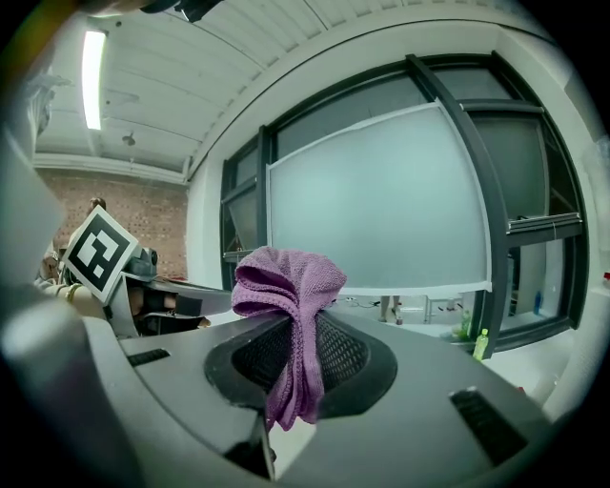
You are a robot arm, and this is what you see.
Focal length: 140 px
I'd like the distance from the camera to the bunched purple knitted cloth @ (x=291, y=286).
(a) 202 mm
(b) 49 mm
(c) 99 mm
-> c
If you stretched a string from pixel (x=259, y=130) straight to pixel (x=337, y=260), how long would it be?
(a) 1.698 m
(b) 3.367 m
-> a
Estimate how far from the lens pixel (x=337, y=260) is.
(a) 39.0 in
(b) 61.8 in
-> a
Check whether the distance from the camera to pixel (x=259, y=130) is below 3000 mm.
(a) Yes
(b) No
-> a
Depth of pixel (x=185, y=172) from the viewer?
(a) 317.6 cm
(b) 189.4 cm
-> b
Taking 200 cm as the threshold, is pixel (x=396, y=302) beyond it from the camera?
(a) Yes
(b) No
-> b
